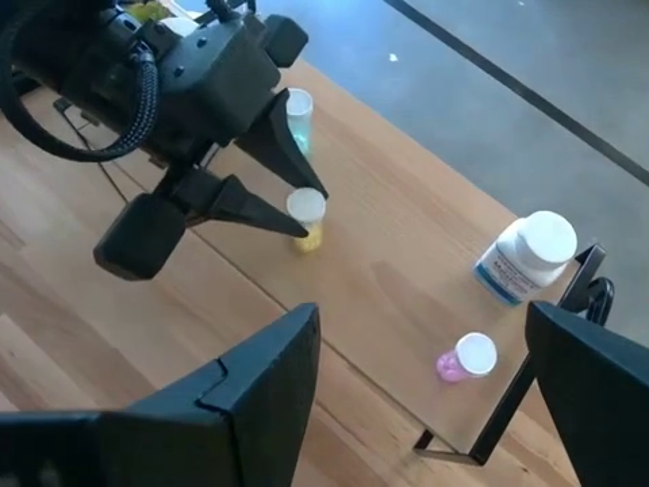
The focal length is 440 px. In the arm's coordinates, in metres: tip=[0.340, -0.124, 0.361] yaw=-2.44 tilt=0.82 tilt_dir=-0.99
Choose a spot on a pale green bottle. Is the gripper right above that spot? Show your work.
Pale green bottle: at (300, 122)
Going straight down, the gripper lands at: (352, 421)
Gap right in the image: about -0.059 m
Gap up in the image: about 0.202 m
Image right, in the arm's axes = (cos(yaw), sin(yaw)) = (cos(-2.44), sin(-2.44)) = (-0.764, -0.645)
Image up, in the arm's axes = (-sin(yaw), cos(yaw)) = (0.645, -0.764)
Move = gap right * image right + gap up * image up = -0.059 * (-0.764, -0.645) + 0.202 * (0.645, -0.764) = (0.175, -0.116) m
Target = tip + move = (0.340, -0.124) + (0.175, -0.116) = (0.515, -0.240) m
Length of the move = sqrt(0.175^2 + (-0.116)^2) = 0.210 m
Lined up (within 0.02 m)? 0.210 >= 0.02, so no
